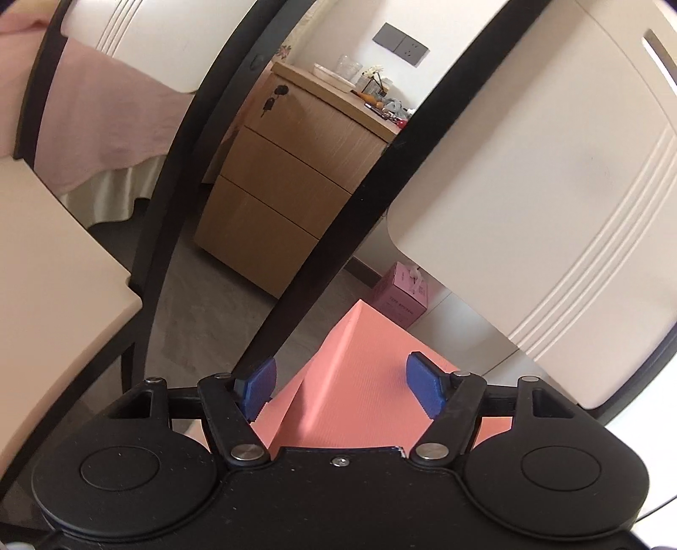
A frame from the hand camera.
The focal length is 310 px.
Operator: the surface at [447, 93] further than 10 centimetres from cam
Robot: Yes
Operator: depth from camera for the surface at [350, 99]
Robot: Roughly 63.9 centimetres
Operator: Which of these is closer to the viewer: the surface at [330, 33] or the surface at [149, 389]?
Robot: The surface at [149, 389]
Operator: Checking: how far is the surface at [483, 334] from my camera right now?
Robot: Roughly 57.0 centimetres
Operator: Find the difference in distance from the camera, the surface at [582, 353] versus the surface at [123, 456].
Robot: Roughly 18.2 centimetres
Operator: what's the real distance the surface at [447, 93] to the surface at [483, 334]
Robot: Roughly 50.7 centimetres
